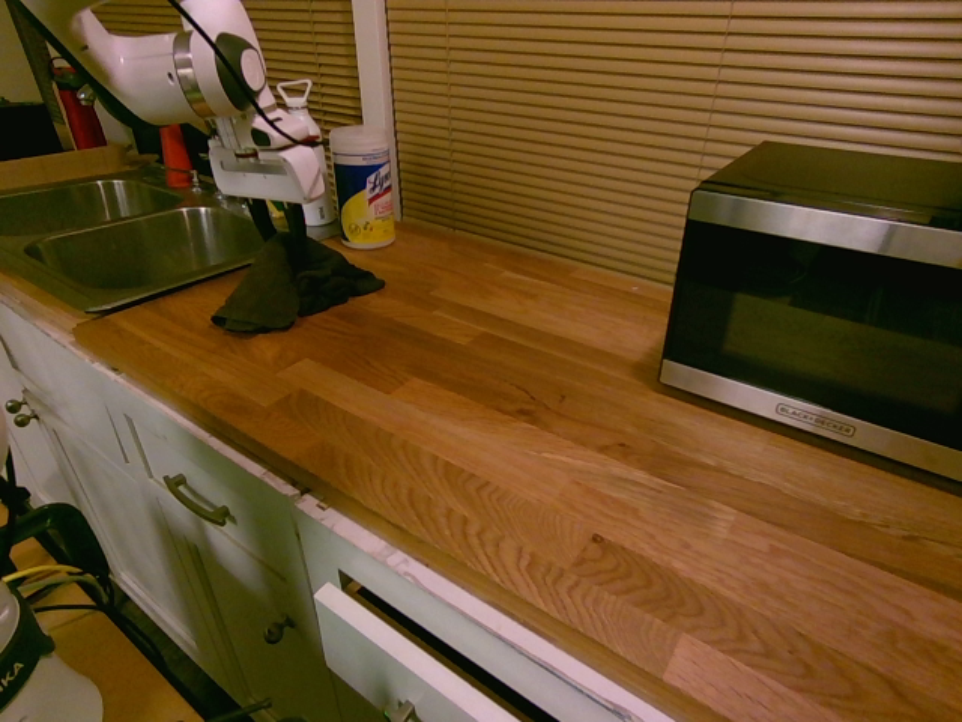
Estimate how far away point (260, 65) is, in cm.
73.4
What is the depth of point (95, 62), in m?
0.62
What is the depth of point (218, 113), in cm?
71.1
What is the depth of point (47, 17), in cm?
54.1
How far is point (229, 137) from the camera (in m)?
0.79
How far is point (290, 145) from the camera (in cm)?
79.5
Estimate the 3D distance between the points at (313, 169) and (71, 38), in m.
0.29
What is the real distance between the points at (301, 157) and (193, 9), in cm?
19.7
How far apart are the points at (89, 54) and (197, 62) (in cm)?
10.3
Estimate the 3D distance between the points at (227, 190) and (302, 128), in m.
0.18
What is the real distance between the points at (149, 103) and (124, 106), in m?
0.03
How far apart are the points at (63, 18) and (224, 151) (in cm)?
31.3
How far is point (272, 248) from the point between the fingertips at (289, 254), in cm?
2.7
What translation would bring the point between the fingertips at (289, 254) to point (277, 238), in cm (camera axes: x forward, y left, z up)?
0.1, 1.9, 2.6
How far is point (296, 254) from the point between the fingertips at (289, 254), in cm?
3.5
